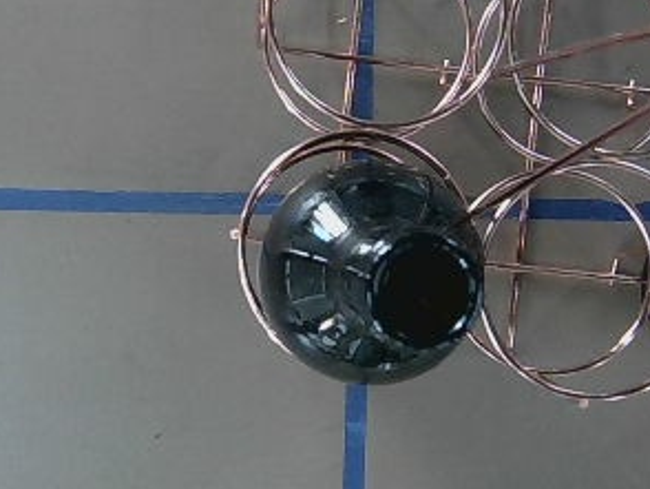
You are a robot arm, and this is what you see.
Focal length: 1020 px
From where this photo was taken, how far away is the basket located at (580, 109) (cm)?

I'd estimate 48.0 cm.

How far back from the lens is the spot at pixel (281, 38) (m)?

Depth: 0.472 m.

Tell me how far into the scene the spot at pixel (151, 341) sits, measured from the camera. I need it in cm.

Close to 47.1 cm.

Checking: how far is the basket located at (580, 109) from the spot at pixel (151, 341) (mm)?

roughly 226 mm

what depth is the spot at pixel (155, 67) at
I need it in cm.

Somewhere near 46.8 cm.

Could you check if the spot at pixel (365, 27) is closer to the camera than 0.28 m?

no

